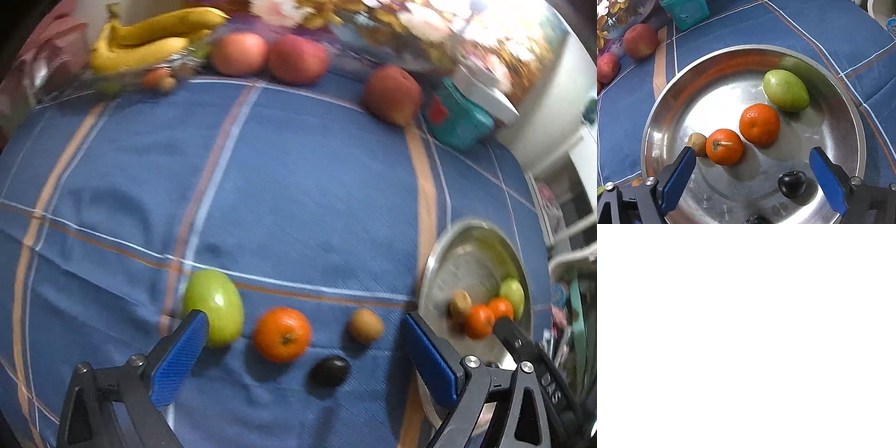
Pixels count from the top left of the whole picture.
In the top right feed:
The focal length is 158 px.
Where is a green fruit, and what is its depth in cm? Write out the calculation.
Pixel: (785, 90)
Endpoints: (766, 72), (804, 109)
Size in pixels = √((804 - 766)² + (109 - 72)²) = 53 px
Actual size ≈ 5.3 cm
Depth = focal length × actual size / size in pixels = 158 × 5.3 / 53 = 15.8 cm
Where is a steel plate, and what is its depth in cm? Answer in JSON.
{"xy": [670, 94], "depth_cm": 17.4}
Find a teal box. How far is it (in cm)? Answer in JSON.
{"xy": [685, 5], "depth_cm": 22.7}
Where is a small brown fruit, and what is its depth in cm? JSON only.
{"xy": [697, 144], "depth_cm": 15.1}
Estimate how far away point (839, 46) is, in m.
0.196
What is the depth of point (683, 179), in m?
0.085
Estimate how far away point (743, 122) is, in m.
0.142
